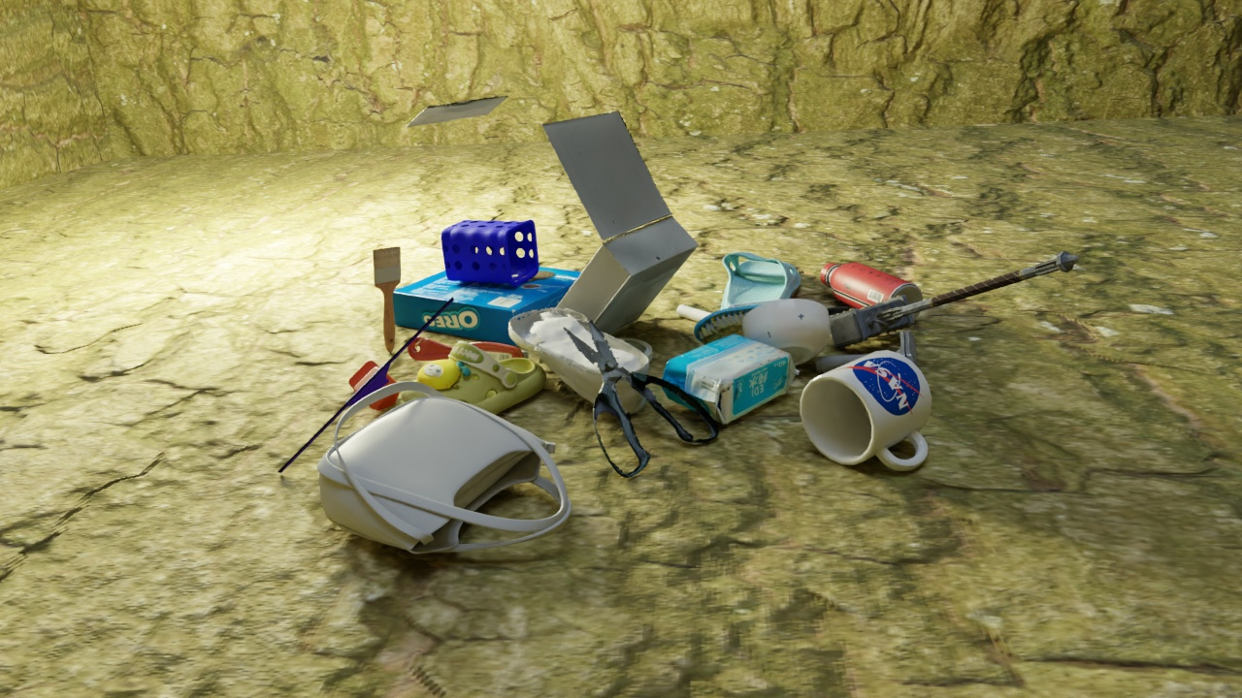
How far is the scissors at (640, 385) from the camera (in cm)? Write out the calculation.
Edges: (564, 327), (630, 477)
Real size across the view: about 17.2 cm
Size in the image = sqrt((630 - 564)^2 + (477 - 327)^2) = 164 px
Focal length: about 890 px
Depth = focal length * real size / size in the image = 890 * 17.2 / 164 = 93.3 cm
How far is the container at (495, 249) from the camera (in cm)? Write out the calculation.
Edges: (442, 252), (537, 252)
Real size across the view: about 13.8 cm
Size in the image = 537 - 442 = 95 px
Depth = focal length * real size / size in the image = 890 * 13.8 / 95 = 129.3 cm
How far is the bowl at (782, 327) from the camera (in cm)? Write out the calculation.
Edges: (742, 330), (831, 330)
Real size across the view: about 10.7 cm
Size in the image = 831 - 742 = 89 px
Depth = focal length * real size / size in the image = 890 * 10.7 / 89 = 107.0 cm
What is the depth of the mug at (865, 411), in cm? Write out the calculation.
Edges: (800, 410), (931, 410)
Real size across the view: about 12.8 cm
Size in the image = 931 - 800 = 131 px
Depth = focal length * real size / size in the image = 890 * 12.8 / 131 = 87.0 cm
